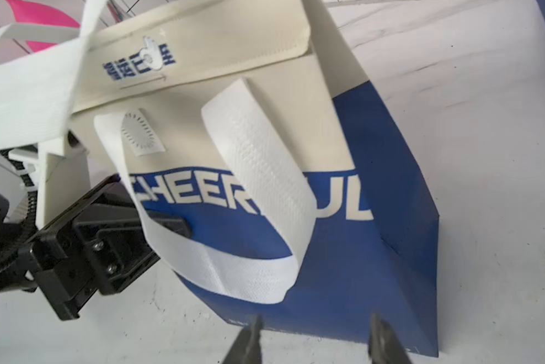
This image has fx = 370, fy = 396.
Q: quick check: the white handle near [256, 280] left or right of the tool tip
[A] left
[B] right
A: A
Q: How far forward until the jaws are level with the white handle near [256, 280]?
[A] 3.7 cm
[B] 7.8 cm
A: B
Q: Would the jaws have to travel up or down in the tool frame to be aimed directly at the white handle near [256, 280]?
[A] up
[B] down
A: B
